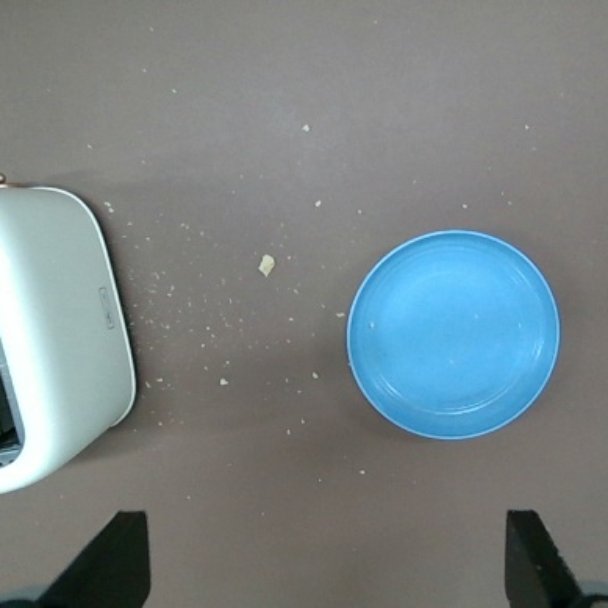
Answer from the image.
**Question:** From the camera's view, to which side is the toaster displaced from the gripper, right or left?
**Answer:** left

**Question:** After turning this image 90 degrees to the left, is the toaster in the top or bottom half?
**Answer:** bottom

